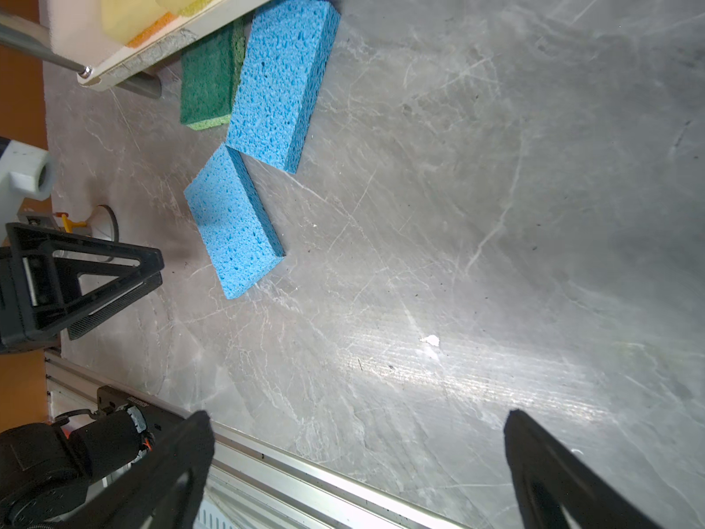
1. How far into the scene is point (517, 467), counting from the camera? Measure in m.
0.088 m.
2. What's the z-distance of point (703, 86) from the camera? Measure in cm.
14.0 cm.
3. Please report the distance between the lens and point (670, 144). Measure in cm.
14.8 cm.
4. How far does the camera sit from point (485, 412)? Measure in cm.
20.1 cm.
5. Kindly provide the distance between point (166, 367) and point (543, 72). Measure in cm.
46.0 cm.
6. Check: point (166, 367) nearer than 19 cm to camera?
No.
